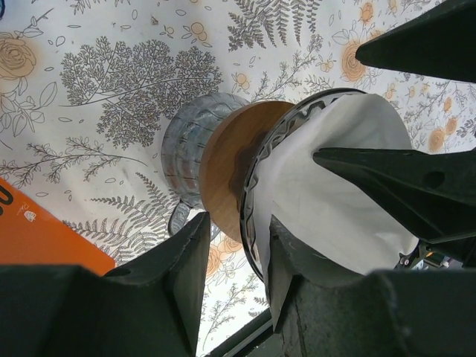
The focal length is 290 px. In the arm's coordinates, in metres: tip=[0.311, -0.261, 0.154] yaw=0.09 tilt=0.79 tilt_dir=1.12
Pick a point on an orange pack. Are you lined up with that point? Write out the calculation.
Orange pack: at (33, 237)
Going straight down, the gripper lands at: (235, 218)
Error right in the image: about -0.103 m
Error up in the image: about -0.032 m
Image right, in the arm's axes = (cos(yaw), sin(yaw)) = (cos(0.09), sin(0.09)) = (0.996, 0.090)
Image up, in the arm's axes = (-sin(yaw), cos(yaw)) = (-0.090, 0.996)
Move = error right * image right + error up * image up = -0.103 * (0.996, 0.090) + (-0.032) * (-0.090, 0.996) = (-0.100, -0.041) m
New position = tip + move = (0.311, -0.261) + (-0.100, -0.041) = (0.211, -0.302) m
Length of the move = sqrt((-0.100)^2 + (-0.041)^2) = 0.108 m
Lined up (within 0.02 m)? 0.108 >= 0.02, so no
